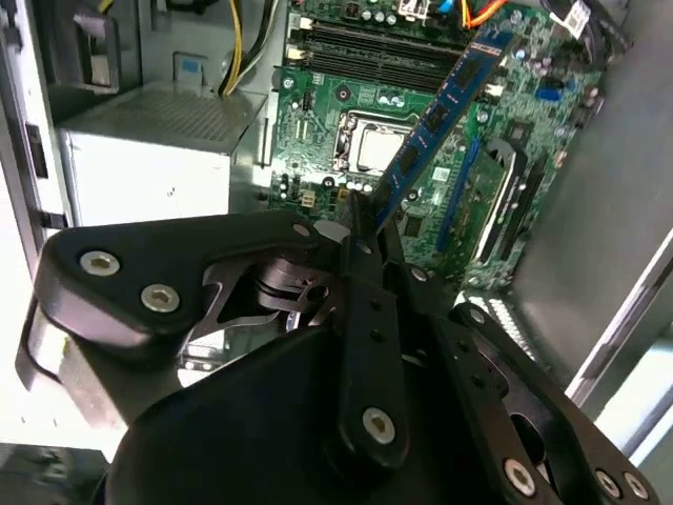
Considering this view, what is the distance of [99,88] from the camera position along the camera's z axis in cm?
18.8

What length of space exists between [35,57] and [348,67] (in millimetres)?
201

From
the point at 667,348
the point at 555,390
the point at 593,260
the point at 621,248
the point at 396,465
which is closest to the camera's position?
the point at 396,465

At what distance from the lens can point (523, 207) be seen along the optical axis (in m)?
0.368

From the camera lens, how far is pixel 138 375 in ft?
0.230

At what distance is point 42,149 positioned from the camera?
0.190 m

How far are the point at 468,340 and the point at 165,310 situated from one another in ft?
0.222

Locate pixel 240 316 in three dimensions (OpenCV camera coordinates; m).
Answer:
(-0.024, 0.017, 0.105)

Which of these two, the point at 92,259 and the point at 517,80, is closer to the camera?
the point at 92,259

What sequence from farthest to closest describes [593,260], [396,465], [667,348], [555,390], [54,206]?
1. [593,260]
2. [667,348]
3. [54,206]
4. [555,390]
5. [396,465]

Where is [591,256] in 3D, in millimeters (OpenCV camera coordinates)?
(190, 5, 306)

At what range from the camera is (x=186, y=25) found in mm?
307

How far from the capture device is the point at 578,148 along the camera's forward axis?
336mm

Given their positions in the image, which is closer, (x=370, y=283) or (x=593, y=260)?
(x=370, y=283)

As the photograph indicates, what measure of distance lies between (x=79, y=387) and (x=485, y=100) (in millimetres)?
324

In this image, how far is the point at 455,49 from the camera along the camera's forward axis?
0.986ft

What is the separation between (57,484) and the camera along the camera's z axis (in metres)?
2.041

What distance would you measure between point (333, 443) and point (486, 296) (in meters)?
0.383

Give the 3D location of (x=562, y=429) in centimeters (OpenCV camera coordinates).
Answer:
(5.0, 4.0, 9.1)

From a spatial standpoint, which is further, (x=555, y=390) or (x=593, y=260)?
(x=593, y=260)

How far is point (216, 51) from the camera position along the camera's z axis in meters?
0.316

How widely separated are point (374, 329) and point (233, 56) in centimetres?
26.4

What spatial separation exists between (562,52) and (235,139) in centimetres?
25.1
